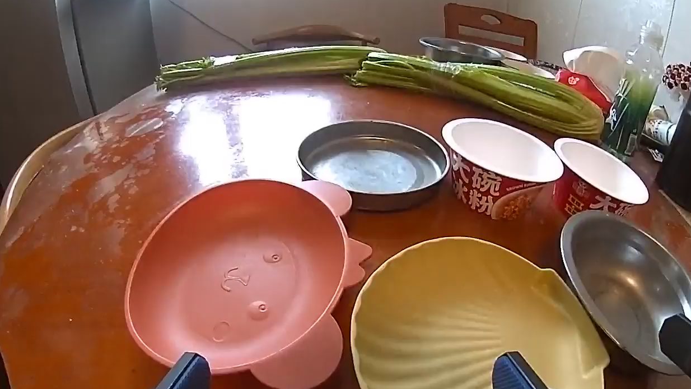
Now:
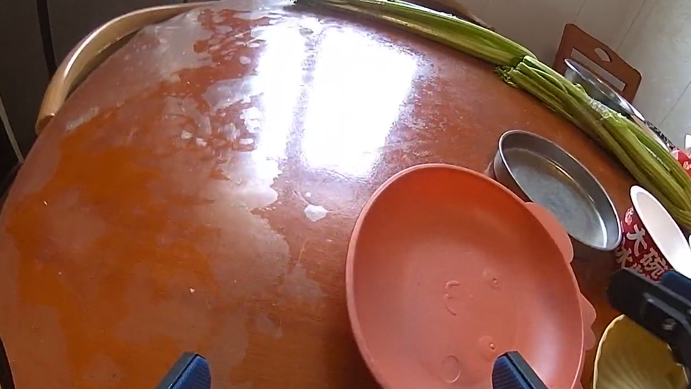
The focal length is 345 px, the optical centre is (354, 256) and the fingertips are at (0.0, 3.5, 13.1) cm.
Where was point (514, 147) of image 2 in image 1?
[331, 142]
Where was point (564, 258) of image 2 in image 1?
[334, 214]
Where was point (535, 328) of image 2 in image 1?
[302, 282]
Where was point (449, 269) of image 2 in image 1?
[228, 260]
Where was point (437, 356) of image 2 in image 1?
[210, 327]
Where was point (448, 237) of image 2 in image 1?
[230, 238]
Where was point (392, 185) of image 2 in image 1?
[169, 218]
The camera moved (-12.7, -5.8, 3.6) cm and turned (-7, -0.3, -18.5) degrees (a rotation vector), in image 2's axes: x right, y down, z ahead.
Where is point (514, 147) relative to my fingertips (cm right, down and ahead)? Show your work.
In image 1: (331, 142)
Lens distortion: too large to triangulate
Depth: about 28.5 cm
Right of the camera: about 14.9 cm
Down from the camera: about -10.1 cm
Offset = (right, down, depth) - fingertips = (14.9, -10.1, 28.5) - (0.0, 3.5, 13.1) = (14.9, -13.6, 15.4) cm
Between the fingers? no
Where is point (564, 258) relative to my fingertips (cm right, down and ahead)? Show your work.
In image 1: (334, 214)
Lens distortion: too large to triangulate
Depth: about 18.2 cm
Right of the camera: about 12.8 cm
Down from the camera: about 0.1 cm
Offset = (right, down, depth) - fingertips = (12.8, 0.1, 18.2) - (0.0, 3.5, 13.1) = (12.8, -3.4, 5.1) cm
Between the fingers? no
